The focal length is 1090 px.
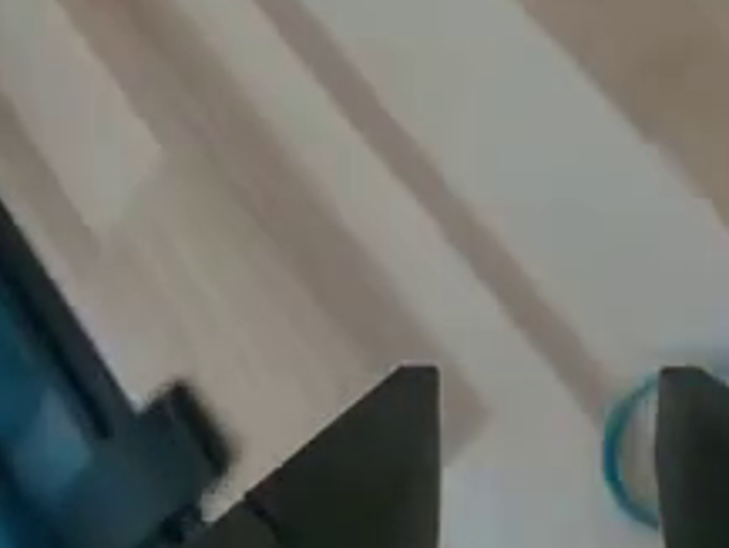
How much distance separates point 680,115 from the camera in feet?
0.617

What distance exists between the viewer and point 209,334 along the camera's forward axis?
0.859ft

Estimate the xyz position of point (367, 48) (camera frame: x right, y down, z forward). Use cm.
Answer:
(0.1, -4.7, 22.6)

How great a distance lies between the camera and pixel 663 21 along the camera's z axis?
0.188m

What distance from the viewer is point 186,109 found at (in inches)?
10.18

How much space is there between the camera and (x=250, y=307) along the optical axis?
0.254 m

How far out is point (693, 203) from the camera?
18.8 cm

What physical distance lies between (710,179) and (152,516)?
0.513 ft

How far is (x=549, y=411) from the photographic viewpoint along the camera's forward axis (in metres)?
0.210

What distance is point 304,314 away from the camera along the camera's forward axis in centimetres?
24.4

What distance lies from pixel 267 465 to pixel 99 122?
96 millimetres

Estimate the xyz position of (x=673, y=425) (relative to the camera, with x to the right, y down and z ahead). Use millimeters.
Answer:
(28, 14, 98)

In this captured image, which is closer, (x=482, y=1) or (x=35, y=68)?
(x=482, y=1)

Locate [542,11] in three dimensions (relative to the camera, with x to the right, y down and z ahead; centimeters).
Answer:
(3.4, -4.9, 20.2)

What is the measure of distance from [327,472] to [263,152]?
171 mm

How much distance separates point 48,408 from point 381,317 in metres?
0.115

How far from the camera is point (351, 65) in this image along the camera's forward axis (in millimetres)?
229

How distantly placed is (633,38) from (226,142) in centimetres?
10.1

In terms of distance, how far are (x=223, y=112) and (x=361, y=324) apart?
6.0 centimetres
